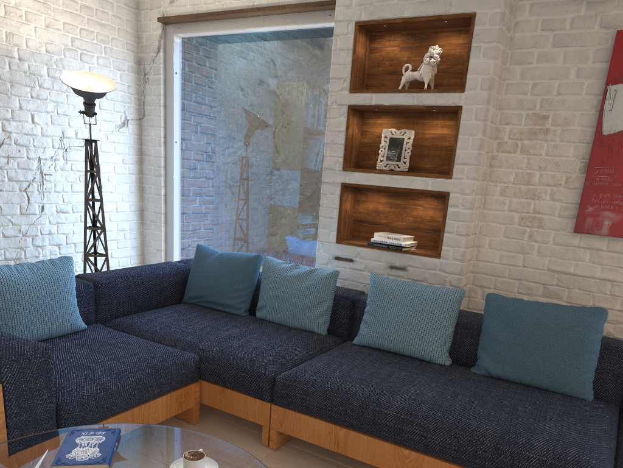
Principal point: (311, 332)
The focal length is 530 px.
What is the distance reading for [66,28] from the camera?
357cm

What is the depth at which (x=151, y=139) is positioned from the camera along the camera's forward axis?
421cm

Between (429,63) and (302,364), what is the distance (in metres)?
1.79

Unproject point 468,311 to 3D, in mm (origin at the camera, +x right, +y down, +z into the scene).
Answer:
(849, -115, 2863)

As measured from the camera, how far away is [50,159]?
3667 millimetres

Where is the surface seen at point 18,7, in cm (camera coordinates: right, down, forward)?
(-182, -202, 329)

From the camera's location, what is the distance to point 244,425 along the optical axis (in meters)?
2.83

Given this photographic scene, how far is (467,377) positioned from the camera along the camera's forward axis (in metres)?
2.54

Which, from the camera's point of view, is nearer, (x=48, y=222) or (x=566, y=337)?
(x=566, y=337)

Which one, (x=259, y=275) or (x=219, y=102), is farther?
(x=219, y=102)

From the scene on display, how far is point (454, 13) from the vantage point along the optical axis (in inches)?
108

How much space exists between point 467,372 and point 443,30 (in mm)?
1892

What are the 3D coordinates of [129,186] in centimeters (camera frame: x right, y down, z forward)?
(-147, -118, 428)

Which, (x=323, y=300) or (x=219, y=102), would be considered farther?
(x=219, y=102)

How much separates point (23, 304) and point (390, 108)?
2.19m

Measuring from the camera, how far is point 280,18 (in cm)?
347

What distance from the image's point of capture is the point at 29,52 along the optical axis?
11.1 feet

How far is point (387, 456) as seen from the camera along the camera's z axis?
227 cm

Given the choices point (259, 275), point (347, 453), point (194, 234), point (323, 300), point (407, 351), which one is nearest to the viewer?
point (347, 453)

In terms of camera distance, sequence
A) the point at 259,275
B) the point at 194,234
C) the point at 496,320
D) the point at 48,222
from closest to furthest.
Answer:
the point at 496,320, the point at 259,275, the point at 48,222, the point at 194,234

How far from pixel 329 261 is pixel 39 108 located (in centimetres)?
218

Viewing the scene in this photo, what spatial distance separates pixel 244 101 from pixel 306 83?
1.75 ft

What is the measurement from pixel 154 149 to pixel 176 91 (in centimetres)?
47
